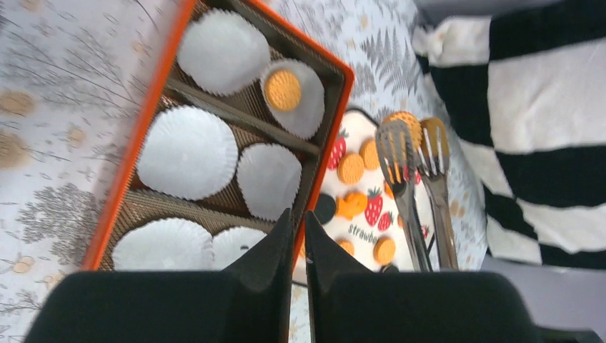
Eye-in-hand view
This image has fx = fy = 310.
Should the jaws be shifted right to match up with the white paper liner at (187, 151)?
no

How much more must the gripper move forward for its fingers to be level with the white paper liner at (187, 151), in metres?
0.14 metres.

